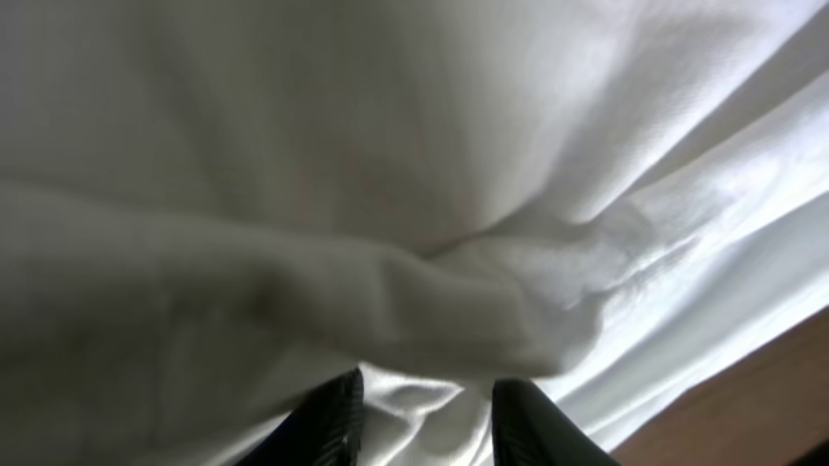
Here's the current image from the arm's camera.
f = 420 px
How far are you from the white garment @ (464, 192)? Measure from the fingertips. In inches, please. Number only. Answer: 1.8
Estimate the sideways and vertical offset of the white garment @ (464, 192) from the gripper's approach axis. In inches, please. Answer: 0.4 to the right, then 1.7 up
